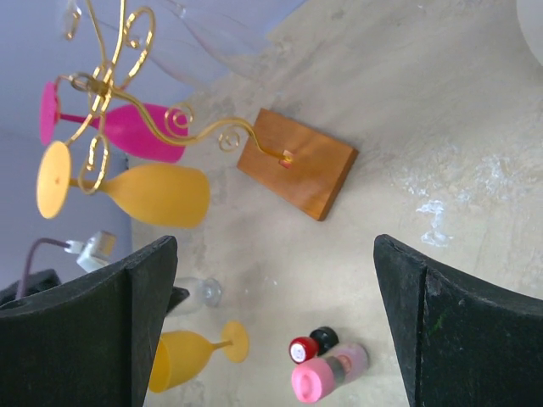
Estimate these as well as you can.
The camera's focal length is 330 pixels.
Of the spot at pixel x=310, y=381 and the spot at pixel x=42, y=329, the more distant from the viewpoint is the spot at pixel x=310, y=381.
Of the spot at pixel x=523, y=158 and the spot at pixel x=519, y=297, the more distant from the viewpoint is the spot at pixel x=523, y=158.
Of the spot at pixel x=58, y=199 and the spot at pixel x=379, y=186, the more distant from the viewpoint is the spot at pixel x=379, y=186.
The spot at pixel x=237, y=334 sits 612 mm from the camera.
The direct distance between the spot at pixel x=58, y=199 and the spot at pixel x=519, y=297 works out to 349 mm.
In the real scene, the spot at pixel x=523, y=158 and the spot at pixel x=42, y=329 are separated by 442 mm, point to point.
